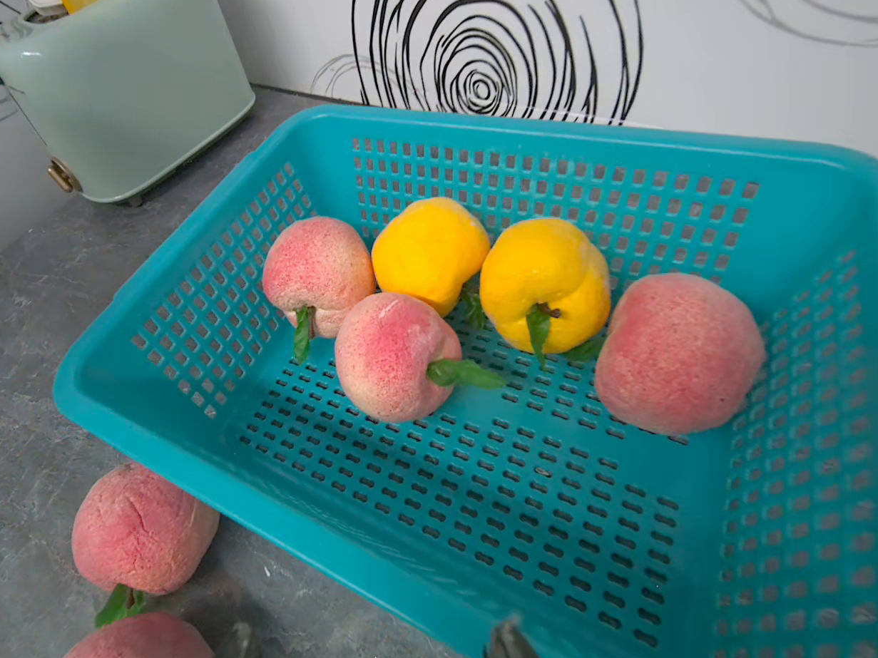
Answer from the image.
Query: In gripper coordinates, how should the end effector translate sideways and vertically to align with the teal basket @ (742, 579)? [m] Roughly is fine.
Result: 0.15 m to the right; 0.09 m down
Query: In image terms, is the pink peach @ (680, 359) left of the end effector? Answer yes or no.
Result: No
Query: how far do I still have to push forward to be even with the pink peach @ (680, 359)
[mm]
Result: 133 mm
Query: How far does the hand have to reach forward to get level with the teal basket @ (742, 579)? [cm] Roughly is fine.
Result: 7 cm
